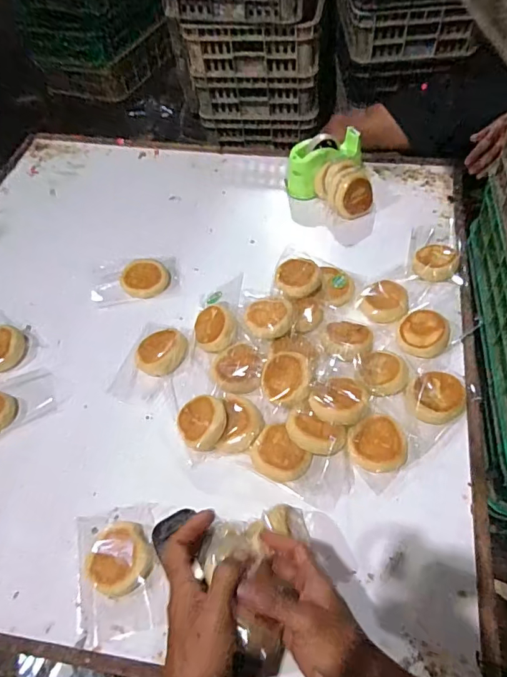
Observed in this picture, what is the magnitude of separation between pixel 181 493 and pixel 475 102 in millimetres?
1173

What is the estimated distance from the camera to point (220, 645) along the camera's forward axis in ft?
1.08

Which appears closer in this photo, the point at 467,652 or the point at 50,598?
the point at 467,652

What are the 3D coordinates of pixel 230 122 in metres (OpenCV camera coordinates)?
(-0.070, -0.716, 1.595)

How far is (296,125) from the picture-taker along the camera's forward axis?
1.58m

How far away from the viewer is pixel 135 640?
22.55 inches

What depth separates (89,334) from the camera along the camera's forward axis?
3.120 ft

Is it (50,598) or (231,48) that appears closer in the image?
(50,598)

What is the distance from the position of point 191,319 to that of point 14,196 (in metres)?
0.56

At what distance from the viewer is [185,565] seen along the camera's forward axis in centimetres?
39.1

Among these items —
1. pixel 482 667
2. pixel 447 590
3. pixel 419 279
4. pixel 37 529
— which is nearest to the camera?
pixel 482 667

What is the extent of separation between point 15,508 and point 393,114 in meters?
1.32

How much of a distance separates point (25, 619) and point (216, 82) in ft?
4.93

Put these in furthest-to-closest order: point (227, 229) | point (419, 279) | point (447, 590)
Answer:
point (227, 229) → point (419, 279) → point (447, 590)

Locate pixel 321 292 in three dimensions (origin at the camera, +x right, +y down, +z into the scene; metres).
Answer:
(0.141, -0.088, 0.908)

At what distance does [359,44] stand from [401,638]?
1.54m

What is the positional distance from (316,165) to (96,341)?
64.6 centimetres

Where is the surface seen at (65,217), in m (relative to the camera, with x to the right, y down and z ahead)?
(-0.432, -0.273, 1.115)

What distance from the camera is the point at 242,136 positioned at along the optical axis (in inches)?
63.86

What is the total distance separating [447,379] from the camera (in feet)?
2.47

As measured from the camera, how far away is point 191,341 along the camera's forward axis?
2.911 feet

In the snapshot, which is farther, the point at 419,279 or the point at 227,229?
the point at 227,229

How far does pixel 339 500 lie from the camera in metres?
0.68
